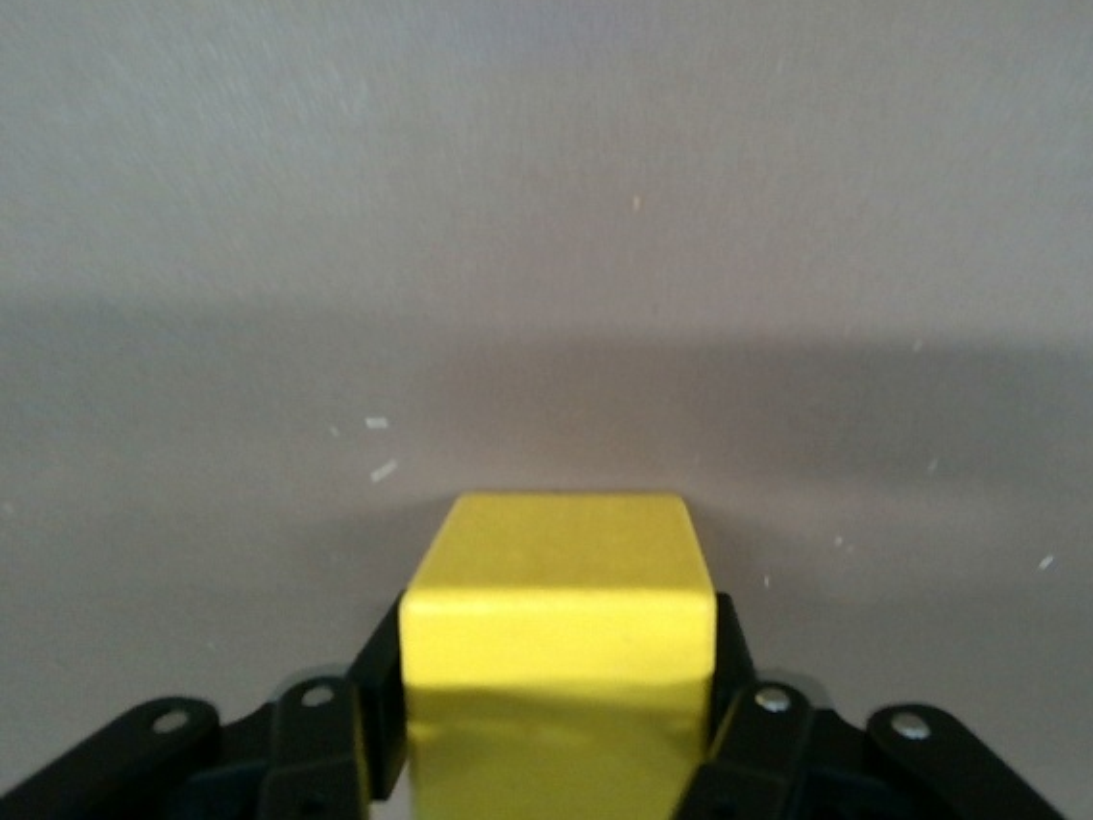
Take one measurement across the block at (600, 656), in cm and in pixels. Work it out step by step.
Actual span ≈ 5.0 cm
Edges: (402, 656), (713, 656)
Span in pixels = 713 - 402 = 311 px
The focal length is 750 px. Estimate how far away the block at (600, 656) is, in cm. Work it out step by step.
Depth = focal length * actual span / span in pixels = 750 * 5.0 / 311 = 12.1 cm
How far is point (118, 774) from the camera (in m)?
0.10
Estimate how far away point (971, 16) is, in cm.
14.7
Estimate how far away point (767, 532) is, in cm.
16.4
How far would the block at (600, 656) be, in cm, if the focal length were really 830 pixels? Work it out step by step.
Depth = focal length * actual span / span in pixels = 830 * 5.0 / 311 = 13.3 cm
